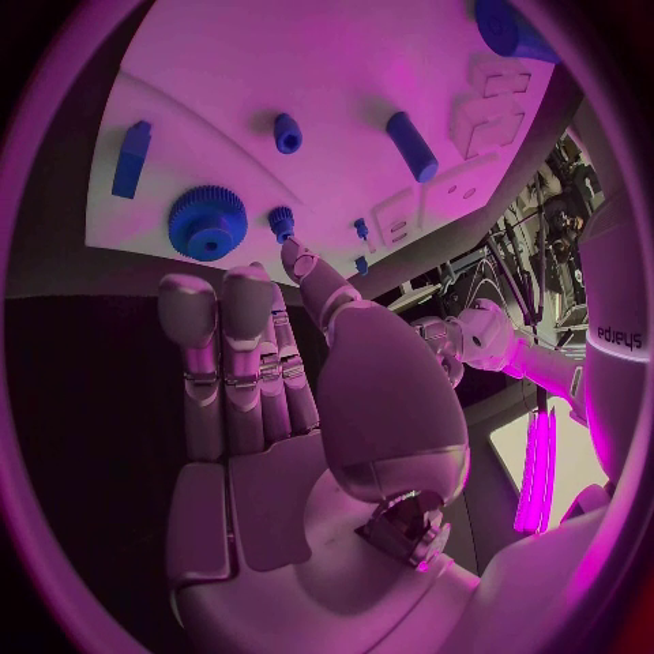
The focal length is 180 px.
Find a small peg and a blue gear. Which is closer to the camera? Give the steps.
Small peg: at (282, 222), depth ≈ 14.2 cm
Blue gear: at (207, 222), depth ≈ 9.8 cm
Comparison: 9.8 < 14.2
Closer: blue gear
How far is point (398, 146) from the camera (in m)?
0.09
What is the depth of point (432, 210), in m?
0.21
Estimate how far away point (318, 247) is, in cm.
22.4
